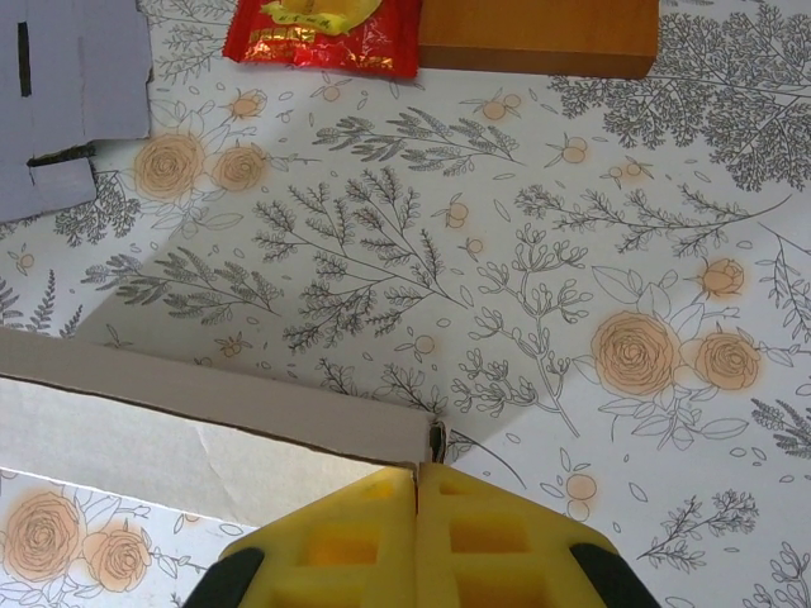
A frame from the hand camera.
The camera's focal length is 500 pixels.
Q1. the 3d offset from hand to the wooden block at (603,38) in hand frame
In centimeters, please.
A1. right by 9.8, then up by 8.8, then forward by 20.9

Q2. In this camera frame, is the red packet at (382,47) above or below where the gripper is pointing, i.e. should it move up or down?
A2. up

Q3. Please give the horizontal and the vertical move that line up the jaws with the box at (195,440). In centimeters, please.
A3. left by 4.3, then up by 0.7

